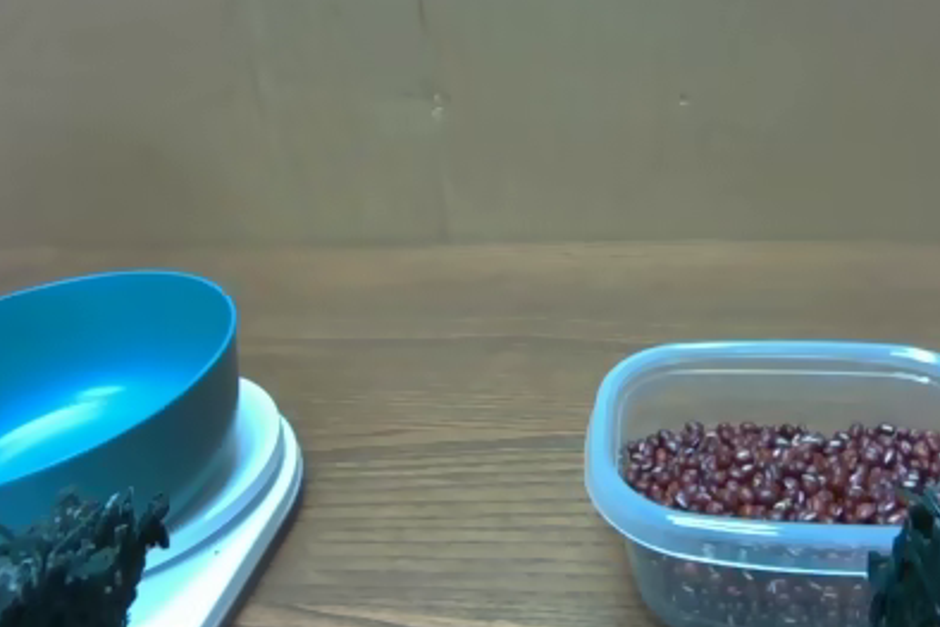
Q1. Quick check: is the tub at x=829, y=551 left or right of the hand in the frame?
A1. right

Q2. Seen in the photo, is the tub at x=829, y=551 positioned left or right of the scale at x=230, y=518?
A2. right

Q3. To end up at the scale at x=230, y=518, should the beans at x=802, y=468 be nudged left or right?
A3. left

